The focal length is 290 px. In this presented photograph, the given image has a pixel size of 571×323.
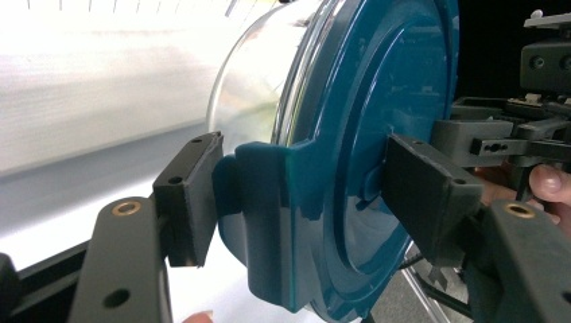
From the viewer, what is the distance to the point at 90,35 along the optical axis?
301 millimetres

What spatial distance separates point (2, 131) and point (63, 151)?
4.1cm

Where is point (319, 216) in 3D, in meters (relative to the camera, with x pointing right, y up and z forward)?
(0.010, -0.016, 0.089)

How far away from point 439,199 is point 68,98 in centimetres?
30.8

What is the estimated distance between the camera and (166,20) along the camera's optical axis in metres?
0.369

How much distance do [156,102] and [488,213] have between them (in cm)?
31.5

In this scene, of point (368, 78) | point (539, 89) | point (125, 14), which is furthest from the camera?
point (125, 14)

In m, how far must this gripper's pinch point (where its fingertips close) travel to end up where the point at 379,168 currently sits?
0.031

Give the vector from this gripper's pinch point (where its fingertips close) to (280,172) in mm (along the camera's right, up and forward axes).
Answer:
(-6, -8, -32)

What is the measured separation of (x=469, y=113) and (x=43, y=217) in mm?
323

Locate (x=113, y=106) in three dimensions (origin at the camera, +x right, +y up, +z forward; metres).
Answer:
(-0.168, 0.053, 0.283)

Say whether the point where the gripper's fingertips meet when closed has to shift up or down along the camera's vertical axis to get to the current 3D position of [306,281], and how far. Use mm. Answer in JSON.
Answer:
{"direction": "down", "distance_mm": 41}

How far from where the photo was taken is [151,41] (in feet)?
1.124

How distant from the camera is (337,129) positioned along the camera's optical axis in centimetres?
8.6

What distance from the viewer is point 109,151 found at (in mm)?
275

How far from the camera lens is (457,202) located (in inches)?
2.98

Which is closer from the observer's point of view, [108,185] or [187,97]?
[108,185]

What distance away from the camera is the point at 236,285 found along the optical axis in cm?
28.5

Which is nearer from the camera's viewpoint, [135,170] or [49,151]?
[49,151]

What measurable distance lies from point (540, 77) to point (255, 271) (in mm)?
235

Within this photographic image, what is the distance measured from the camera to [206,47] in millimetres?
390

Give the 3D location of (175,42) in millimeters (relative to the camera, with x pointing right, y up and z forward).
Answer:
(-137, 149, 364)

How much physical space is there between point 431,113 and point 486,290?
108 millimetres

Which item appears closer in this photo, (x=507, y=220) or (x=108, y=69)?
(x=507, y=220)

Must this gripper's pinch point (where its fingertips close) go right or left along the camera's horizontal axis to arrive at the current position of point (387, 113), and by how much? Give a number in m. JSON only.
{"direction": "right", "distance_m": 0.032}

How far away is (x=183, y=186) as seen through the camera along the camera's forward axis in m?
0.073

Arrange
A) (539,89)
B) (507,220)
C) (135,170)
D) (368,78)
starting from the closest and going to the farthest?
1. (507,220)
2. (368,78)
3. (539,89)
4. (135,170)
